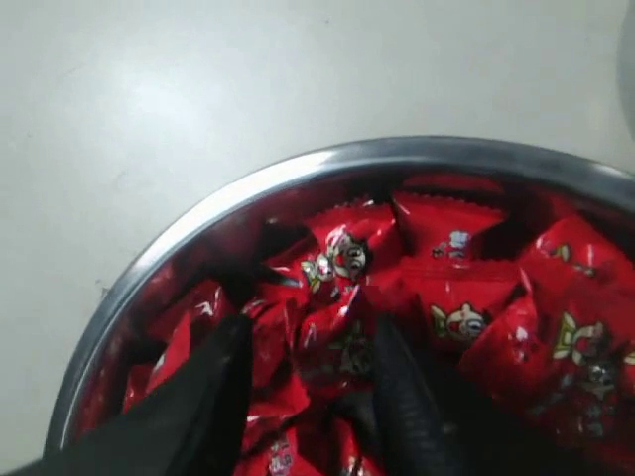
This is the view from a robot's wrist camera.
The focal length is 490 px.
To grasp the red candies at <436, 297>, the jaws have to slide right.
